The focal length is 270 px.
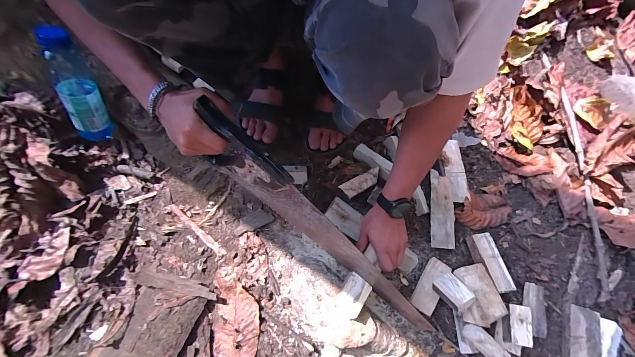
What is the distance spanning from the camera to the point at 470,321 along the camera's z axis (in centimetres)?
50.9

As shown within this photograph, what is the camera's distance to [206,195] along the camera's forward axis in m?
0.572

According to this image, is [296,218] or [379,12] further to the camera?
[296,218]

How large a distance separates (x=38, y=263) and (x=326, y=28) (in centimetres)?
68.3

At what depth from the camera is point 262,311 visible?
0.518 m

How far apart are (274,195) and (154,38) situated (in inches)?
10.24

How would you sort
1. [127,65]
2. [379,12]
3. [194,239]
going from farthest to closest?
[194,239]
[127,65]
[379,12]

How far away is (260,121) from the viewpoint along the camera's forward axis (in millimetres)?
604

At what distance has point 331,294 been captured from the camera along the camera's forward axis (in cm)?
48.7

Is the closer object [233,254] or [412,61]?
[412,61]

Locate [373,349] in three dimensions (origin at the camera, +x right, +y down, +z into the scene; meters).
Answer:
(0.101, 0.308, 0.487)

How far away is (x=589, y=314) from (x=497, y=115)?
452 millimetres

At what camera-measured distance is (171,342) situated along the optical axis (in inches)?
20.01

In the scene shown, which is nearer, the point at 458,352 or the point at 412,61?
the point at 412,61

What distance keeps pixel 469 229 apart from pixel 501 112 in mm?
310

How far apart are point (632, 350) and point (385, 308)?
0.474 m

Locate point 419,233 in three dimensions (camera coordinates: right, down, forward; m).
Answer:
(0.221, 0.119, 0.584)

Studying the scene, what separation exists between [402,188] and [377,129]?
222mm

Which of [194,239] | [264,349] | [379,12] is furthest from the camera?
[194,239]

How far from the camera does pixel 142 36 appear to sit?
1.001 ft

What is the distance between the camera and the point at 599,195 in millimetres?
618

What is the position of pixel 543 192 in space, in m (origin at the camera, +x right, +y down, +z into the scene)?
(0.530, 0.032, 0.634)

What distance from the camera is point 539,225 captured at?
2.017 ft
